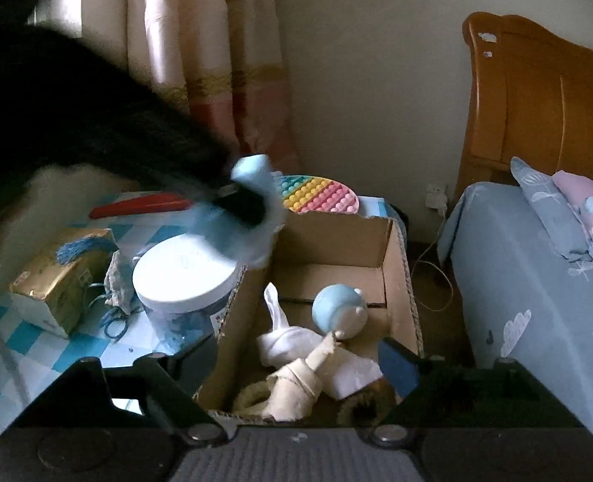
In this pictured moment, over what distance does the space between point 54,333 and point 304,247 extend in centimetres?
30.7

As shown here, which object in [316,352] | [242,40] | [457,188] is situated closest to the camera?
[316,352]

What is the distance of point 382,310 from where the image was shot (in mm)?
296

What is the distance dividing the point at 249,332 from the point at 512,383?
0.734 ft

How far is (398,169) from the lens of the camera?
3.786 feet

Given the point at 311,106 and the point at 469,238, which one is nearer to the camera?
the point at 469,238

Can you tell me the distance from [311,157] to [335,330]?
1017mm

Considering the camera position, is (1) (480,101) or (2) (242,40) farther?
(1) (480,101)

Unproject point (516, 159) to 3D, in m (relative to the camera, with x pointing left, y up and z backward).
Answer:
(-0.719, 0.288, -0.834)

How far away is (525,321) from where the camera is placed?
1.666 feet

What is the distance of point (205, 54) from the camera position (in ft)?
1.869

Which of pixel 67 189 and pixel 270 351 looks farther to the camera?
pixel 67 189

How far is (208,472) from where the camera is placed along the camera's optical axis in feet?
0.134

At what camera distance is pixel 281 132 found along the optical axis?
1042 millimetres

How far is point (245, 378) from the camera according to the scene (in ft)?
0.756

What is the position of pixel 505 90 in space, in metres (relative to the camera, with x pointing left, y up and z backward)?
(-0.675, 0.509, -0.779)

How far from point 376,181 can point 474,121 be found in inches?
18.16

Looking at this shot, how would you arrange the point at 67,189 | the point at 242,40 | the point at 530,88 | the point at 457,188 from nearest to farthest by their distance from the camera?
the point at 67,189 → the point at 242,40 → the point at 530,88 → the point at 457,188

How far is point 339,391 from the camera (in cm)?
20.2

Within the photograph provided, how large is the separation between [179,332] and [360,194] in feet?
3.566

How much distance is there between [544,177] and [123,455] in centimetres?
109.1

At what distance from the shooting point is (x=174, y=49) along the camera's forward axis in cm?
49.4

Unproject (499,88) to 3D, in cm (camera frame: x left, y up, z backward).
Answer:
(-64.9, 51.3, -78.2)
